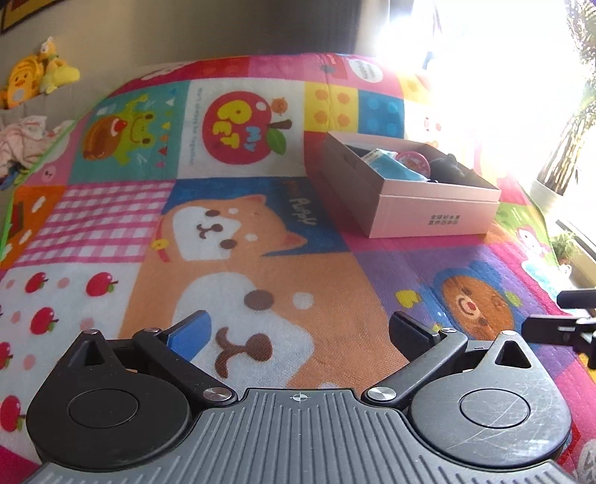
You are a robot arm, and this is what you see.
(1) Out of the spot at pixel x=375, y=19 and the spot at pixel x=82, y=347, which is closer in?
Solution: The nearer one is the spot at pixel x=82, y=347.
(2) Which has more distance from the camera: the spot at pixel x=132, y=116 or the spot at pixel x=75, y=324?
Solution: The spot at pixel x=132, y=116 is farther.
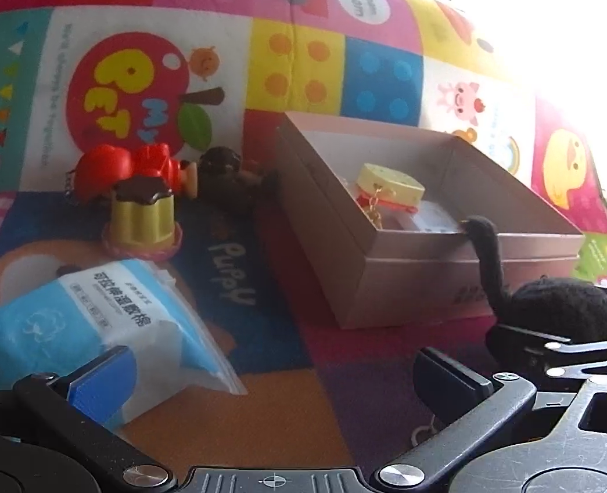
(3) Out of the spot at pixel x=0, y=241 and the spot at pixel x=377, y=162, which is closer in?
Solution: The nearer one is the spot at pixel x=0, y=241.
(4) Which has more distance from the camera: the spot at pixel x=13, y=256 or the spot at pixel x=559, y=306?
Solution: The spot at pixel x=13, y=256 is farther.
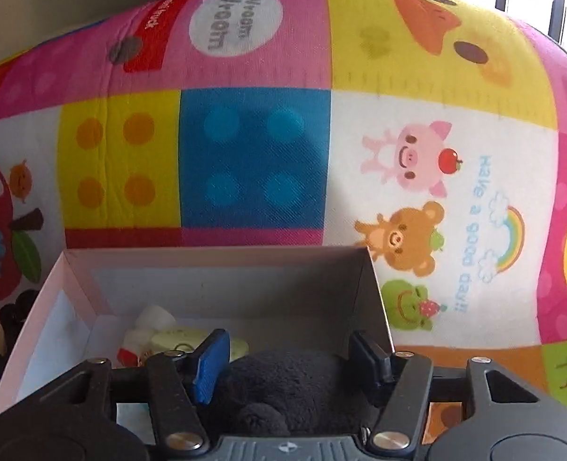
(5) Which has more distance from the camera: the spot at pixel x=323, y=172 or the spot at pixel x=107, y=393?
Solution: The spot at pixel x=323, y=172 is farther.
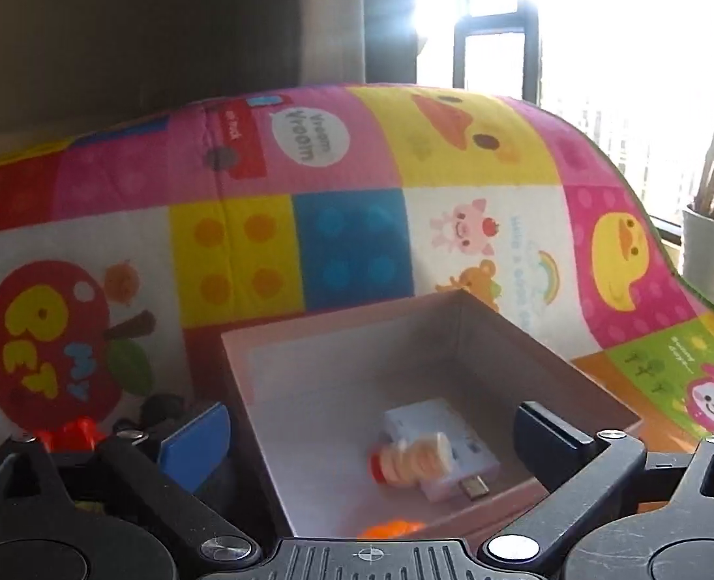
(6) Which has more distance from the camera: the spot at pixel x=662, y=383 or the spot at pixel x=494, y=64?
Solution: The spot at pixel x=494, y=64 is farther.
